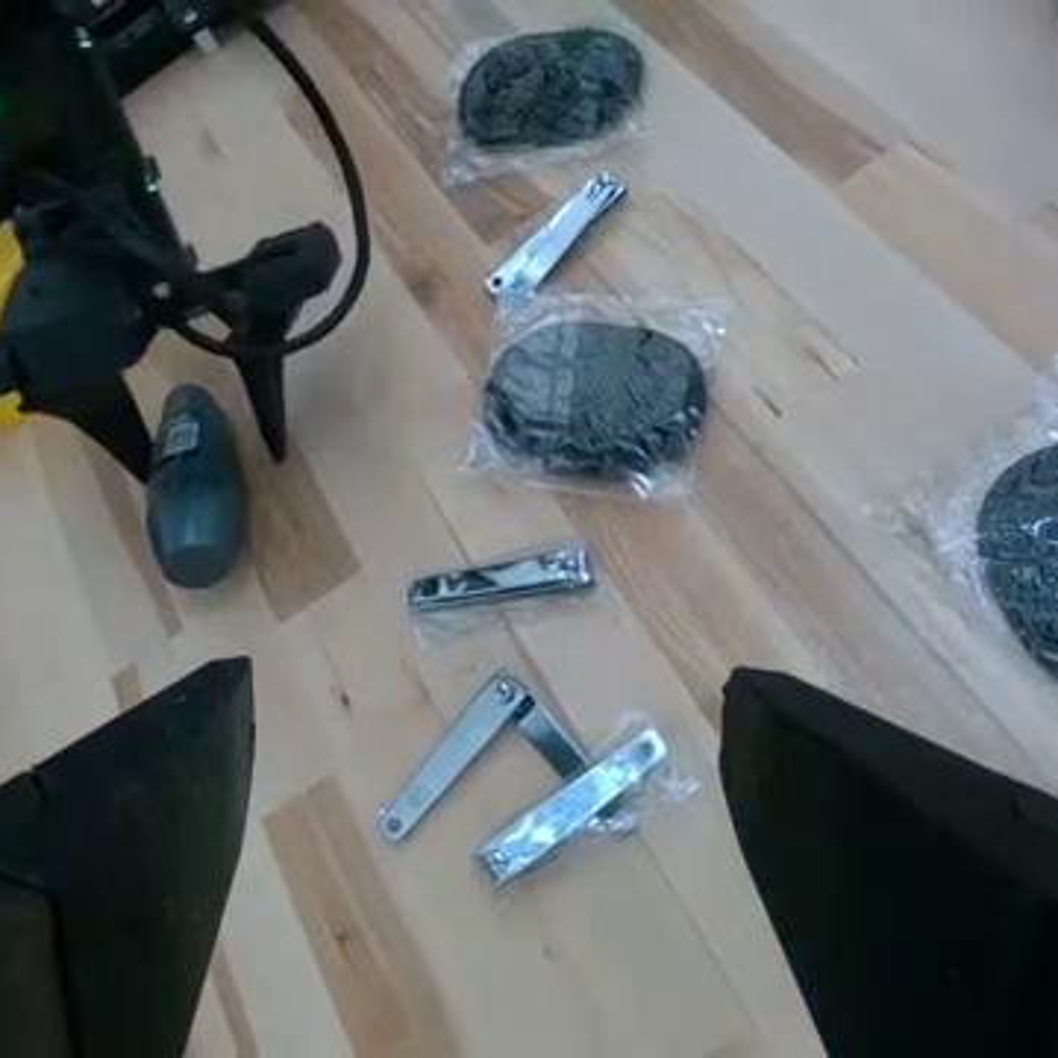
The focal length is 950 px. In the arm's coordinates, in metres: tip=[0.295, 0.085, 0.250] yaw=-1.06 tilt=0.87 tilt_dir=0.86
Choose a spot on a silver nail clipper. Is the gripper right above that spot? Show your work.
Silver nail clipper: at (530, 263)
Where the gripper would land: (708, 886)
Error right in the picture ~ -0.044 m
Error up in the picture ~ 0.277 m
Picture right, in the arm's axes = (cos(yaw), sin(yaw)) = (cos(-1.06), sin(-1.06)) = (0.489, -0.872)
Picture up, in the arm's axes = (-sin(yaw), cos(yaw)) = (0.872, 0.489)
Move = error right * picture right + error up * picture up = -0.044 * (0.489, -0.872) + 0.277 * (0.872, 0.489) = (0.220, 0.174) m
Goal = tip + move = (0.295, 0.085) + (0.220, 0.174) = (0.515, 0.259) m
Distance to move = sqrt(0.220**2 + 0.174**2) = 0.280 m
Lined up (within 0.02 m)? 0.280 >= 0.02, so no
